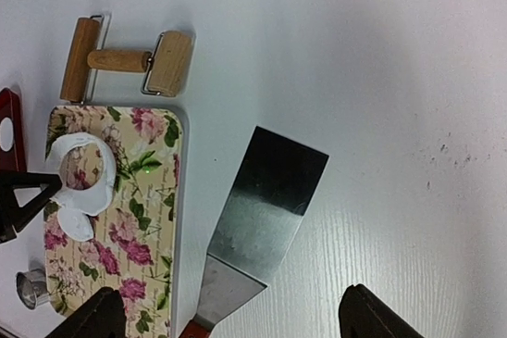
For alignment with the dough at (x=107, y=175), the direction of travel is left.
In the left-right direction, the wrapper at (x=78, y=224) is displaced from the claw by 19.5 centimetres to the left.
Along the camera's viewing axis, the dough at (x=107, y=175) is 33.7 centimetres out.
The forward offset of the wrapper at (x=78, y=224) from the gripper's fingertips along the tool axis is 21.0 centimetres.
